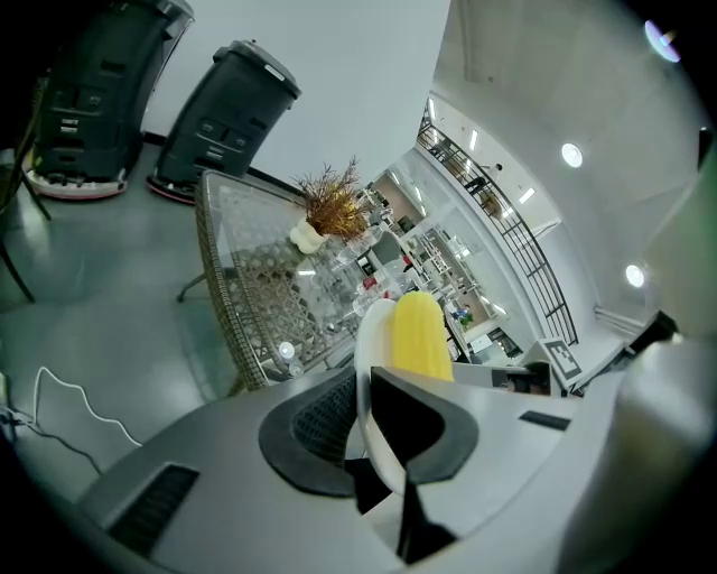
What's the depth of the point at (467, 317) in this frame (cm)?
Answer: 229.6 centimeters
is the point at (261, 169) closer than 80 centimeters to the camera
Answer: no
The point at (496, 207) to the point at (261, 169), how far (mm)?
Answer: 5335 millimeters
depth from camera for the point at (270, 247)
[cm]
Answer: 40.4 centimeters
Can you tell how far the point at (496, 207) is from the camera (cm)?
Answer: 364.5 centimeters
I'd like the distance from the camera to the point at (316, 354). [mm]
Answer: 339 millimeters
